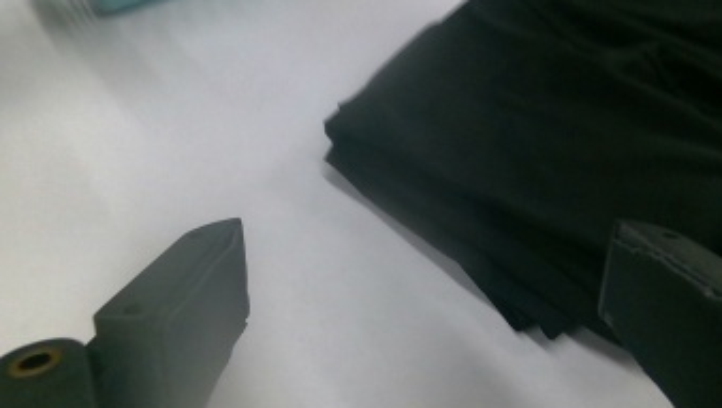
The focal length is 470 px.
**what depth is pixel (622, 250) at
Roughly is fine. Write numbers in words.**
Nine centimetres.

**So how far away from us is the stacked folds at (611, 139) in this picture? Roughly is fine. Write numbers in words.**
Seventeen centimetres.

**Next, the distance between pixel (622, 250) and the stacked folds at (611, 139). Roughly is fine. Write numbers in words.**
Ten centimetres.

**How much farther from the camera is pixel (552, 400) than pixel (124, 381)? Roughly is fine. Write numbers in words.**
Seven centimetres.

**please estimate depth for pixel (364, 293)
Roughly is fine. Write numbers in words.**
Seventeen centimetres.

